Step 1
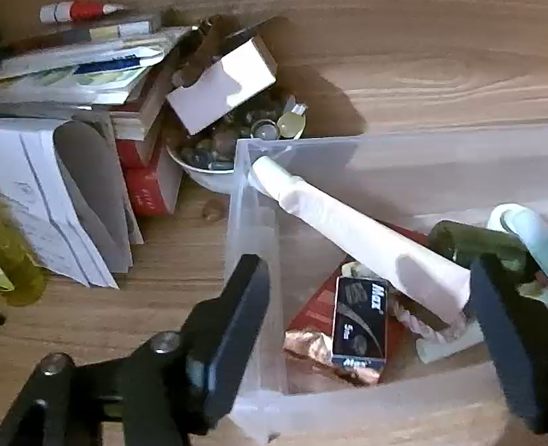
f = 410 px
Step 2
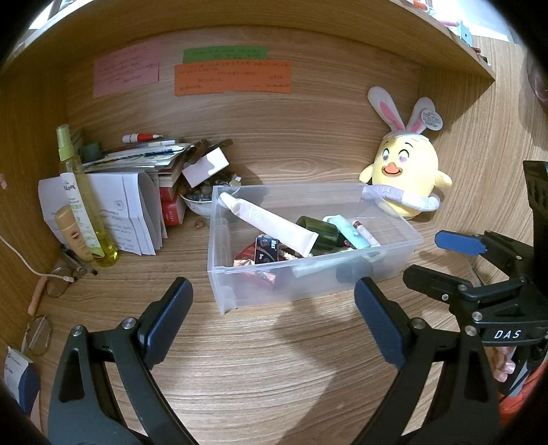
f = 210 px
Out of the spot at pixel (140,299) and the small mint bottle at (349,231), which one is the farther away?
My answer is the small mint bottle at (349,231).
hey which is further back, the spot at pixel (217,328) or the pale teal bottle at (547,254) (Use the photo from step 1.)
The pale teal bottle at (547,254) is farther.
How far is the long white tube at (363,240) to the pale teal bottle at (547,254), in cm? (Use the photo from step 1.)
Close to 11.7 cm.
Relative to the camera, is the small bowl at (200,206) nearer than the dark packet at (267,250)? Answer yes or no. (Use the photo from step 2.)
no
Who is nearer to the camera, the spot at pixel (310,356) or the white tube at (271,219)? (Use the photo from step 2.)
That would be the spot at pixel (310,356).
